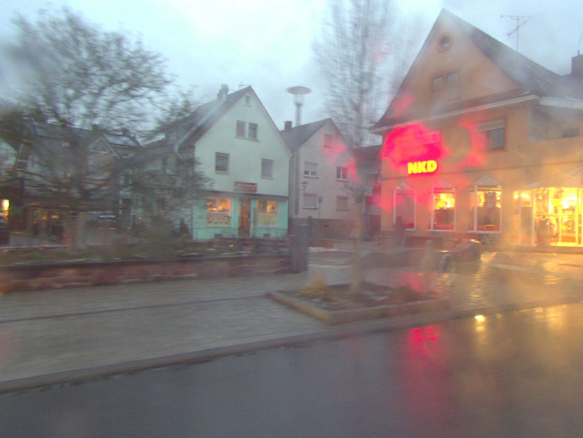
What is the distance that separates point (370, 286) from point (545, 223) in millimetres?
15712

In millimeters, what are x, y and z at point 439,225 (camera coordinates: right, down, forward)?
(8269, 366, 23384)

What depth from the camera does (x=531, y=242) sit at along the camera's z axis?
63.8 feet

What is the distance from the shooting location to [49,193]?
32.5 feet

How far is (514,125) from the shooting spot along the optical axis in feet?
68.1

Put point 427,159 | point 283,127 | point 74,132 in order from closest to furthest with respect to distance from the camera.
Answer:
1. point 74,132
2. point 427,159
3. point 283,127

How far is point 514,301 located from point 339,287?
3.26m

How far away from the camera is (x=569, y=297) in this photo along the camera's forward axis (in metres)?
8.55

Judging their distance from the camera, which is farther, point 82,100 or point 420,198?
point 420,198

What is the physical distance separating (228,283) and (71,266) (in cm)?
310

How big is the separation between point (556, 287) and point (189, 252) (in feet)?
27.5

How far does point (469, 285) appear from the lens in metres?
9.22

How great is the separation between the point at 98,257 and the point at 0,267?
1699 millimetres

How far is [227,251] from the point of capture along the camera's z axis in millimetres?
11083

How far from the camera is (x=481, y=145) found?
25.8m

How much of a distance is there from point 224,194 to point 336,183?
11.4 metres

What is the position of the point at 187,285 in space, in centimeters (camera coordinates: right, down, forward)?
(-216, 133, 874)

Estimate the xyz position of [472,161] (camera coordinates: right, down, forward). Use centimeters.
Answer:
(968, -293, 2242)

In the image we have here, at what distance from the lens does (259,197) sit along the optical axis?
32359mm

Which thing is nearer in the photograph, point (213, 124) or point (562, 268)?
point (562, 268)

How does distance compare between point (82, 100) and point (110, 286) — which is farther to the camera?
point (82, 100)

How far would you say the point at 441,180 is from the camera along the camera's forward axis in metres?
23.6

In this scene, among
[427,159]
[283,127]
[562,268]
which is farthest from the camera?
[283,127]
